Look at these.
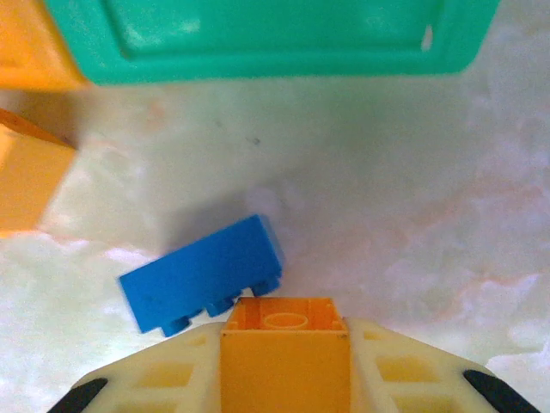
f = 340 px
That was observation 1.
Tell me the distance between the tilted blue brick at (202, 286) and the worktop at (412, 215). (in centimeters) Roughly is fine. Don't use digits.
eight centimetres
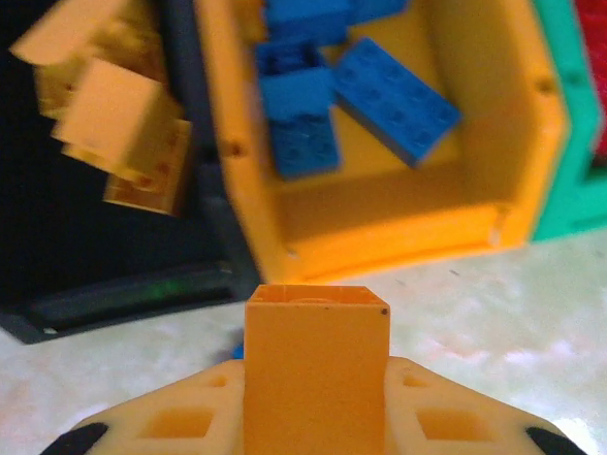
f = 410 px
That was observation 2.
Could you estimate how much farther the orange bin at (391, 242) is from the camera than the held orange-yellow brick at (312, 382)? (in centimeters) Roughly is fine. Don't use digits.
ten centimetres
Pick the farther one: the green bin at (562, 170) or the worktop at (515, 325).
the worktop
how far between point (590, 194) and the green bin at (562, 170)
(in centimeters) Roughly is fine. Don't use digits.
three centimetres
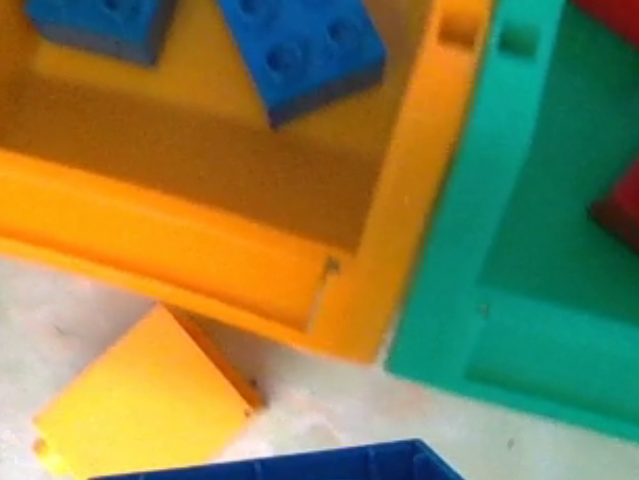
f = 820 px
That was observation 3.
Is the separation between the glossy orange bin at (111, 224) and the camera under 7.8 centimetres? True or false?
false
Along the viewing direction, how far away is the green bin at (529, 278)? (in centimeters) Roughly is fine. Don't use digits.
twenty centimetres
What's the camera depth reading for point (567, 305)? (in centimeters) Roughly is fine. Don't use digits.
twenty centimetres
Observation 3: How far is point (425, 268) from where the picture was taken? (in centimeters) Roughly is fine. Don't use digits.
fifteen centimetres
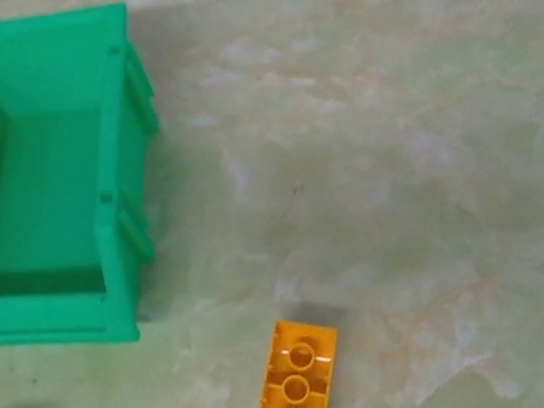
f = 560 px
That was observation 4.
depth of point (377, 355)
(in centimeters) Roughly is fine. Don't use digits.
twenty-nine centimetres
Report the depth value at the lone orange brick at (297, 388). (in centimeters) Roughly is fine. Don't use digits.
twenty-seven centimetres
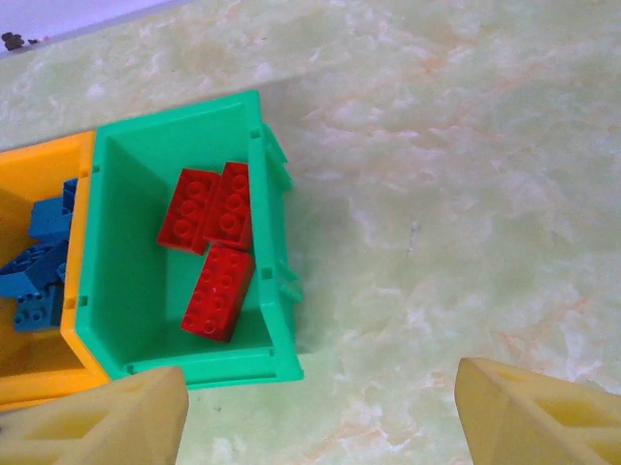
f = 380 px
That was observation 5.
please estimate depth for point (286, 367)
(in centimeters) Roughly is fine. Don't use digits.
twenty-two centimetres
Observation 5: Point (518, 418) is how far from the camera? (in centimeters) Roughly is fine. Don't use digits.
seven centimetres
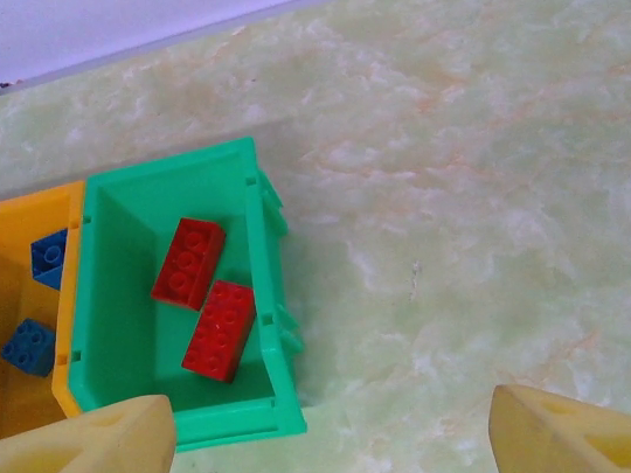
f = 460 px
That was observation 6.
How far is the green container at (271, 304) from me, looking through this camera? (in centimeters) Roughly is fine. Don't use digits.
twenty-five centimetres
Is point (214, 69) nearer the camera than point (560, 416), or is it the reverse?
point (560, 416)
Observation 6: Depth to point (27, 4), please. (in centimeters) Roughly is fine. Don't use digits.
forty-five centimetres
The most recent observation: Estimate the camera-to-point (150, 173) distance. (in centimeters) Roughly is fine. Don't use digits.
thirty centimetres
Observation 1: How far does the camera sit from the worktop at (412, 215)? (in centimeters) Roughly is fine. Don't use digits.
thirteen centimetres
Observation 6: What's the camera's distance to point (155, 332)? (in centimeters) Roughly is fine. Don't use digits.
thirty-four centimetres
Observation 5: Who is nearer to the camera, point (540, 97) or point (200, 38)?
point (540, 97)
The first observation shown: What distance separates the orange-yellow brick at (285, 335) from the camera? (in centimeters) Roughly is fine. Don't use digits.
seven centimetres
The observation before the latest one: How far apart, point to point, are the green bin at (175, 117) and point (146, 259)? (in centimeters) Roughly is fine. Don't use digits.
ten centimetres
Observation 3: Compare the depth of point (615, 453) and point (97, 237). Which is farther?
point (615, 453)
